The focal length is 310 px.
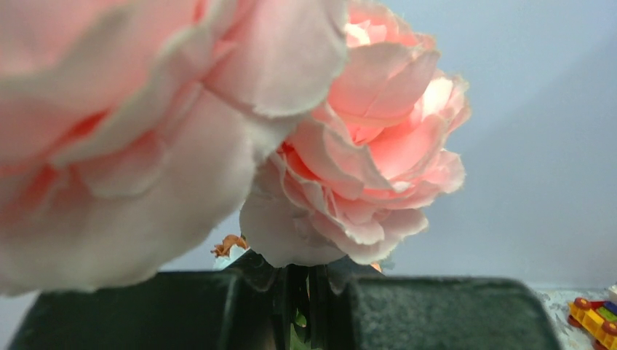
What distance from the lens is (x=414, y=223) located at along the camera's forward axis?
0.08 m

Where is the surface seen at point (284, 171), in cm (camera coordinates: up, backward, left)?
(0.2, -7.2, 0.6)

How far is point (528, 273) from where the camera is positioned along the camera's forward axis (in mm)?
774

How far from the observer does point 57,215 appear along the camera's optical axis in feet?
0.18

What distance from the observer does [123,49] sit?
2.01 inches

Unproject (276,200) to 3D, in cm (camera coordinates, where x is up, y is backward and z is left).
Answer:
(-0.6, -8.1, 0.9)

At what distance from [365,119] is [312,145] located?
1.5 cm

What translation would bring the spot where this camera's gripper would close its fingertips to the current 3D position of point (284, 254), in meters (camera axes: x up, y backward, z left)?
(-0.002, 0.063, 0.005)

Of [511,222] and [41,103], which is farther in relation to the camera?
[511,222]

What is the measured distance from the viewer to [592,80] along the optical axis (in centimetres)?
58.6

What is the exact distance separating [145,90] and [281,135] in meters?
0.03

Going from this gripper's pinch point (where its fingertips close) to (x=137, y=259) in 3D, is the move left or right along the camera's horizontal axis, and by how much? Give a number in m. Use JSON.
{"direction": "left", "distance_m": 0.028}

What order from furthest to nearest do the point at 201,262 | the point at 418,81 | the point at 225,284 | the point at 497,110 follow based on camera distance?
the point at 497,110 > the point at 201,262 > the point at 418,81 > the point at 225,284

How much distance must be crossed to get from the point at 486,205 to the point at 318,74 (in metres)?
0.79

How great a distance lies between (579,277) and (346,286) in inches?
39.29

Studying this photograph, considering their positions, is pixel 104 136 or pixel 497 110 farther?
pixel 497 110

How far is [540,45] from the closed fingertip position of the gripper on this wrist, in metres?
0.67

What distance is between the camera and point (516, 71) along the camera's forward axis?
60.5 cm

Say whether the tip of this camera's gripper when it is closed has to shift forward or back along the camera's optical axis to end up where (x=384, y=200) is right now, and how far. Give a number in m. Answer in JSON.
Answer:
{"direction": "back", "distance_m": 0.076}

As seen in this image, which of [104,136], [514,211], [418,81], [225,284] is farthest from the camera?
[514,211]

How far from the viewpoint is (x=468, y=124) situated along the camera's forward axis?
2.167 feet

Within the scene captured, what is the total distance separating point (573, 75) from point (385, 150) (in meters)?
0.73

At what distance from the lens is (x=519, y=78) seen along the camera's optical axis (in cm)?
60.8

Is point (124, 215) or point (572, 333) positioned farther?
point (572, 333)

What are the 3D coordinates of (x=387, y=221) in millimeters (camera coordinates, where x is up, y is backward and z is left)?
(-11, -80, -20)

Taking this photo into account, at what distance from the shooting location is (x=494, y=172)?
0.69 m

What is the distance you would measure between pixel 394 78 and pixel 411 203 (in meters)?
0.03
